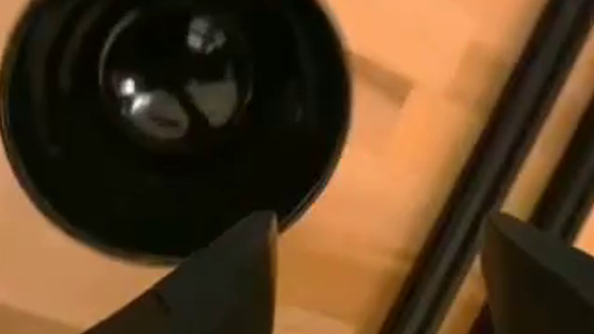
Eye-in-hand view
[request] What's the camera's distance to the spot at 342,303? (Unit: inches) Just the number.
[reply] 12.9
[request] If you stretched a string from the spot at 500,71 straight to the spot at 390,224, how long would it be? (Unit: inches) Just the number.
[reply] 4.0
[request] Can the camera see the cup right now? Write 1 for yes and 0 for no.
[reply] 1
